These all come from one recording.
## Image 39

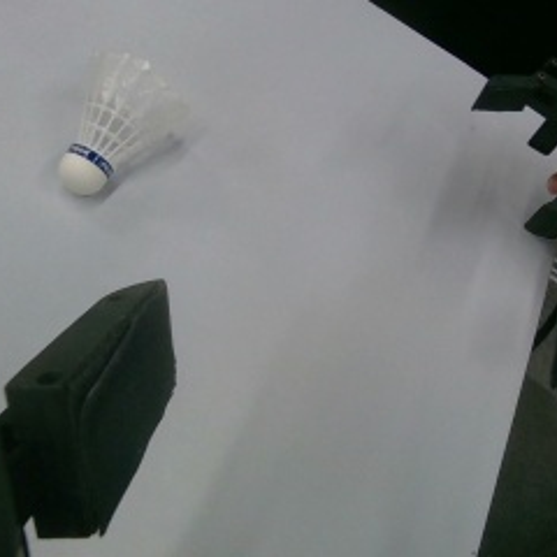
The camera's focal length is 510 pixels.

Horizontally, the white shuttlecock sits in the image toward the left.
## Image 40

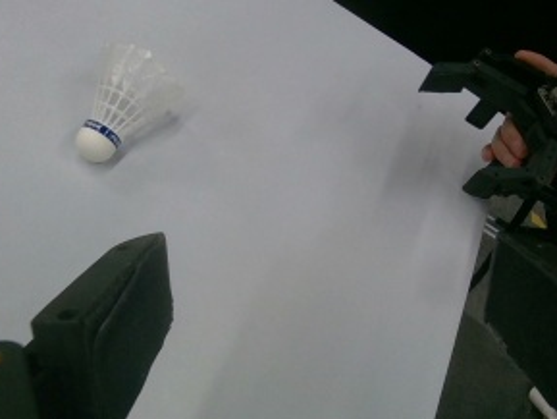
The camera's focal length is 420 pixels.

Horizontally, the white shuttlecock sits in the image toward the left.
